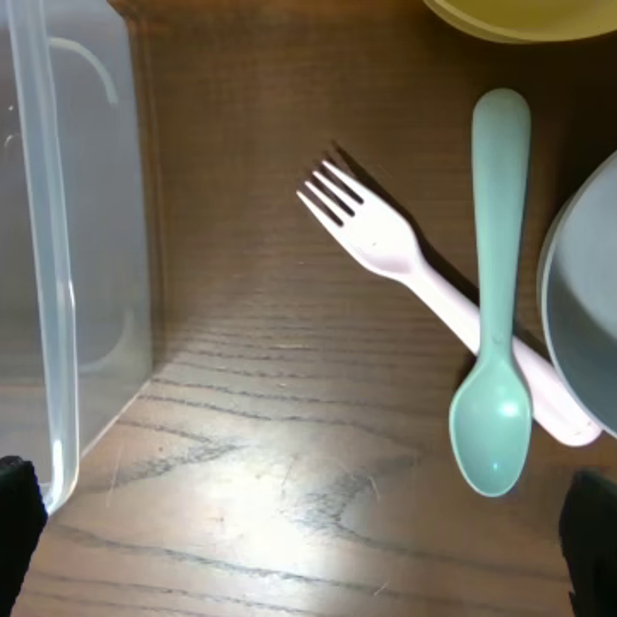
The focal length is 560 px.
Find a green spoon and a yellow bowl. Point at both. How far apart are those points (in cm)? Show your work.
Green spoon: at (491, 405), depth ≈ 23.2 cm
Yellow bowl: at (509, 26), depth ≈ 20.3 cm
Difference in the image plane ≈ 14.4 cm
Depth difference = 23.2 - 20.3 = 2.9 cm
Distance = sqrt(difference in the image plane^2 + depth difference^2) = sqrt(14.4^2 + 2.9^2) = 14.7 cm
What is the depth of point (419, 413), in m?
0.24
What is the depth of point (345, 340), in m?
0.24
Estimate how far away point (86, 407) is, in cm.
26.3
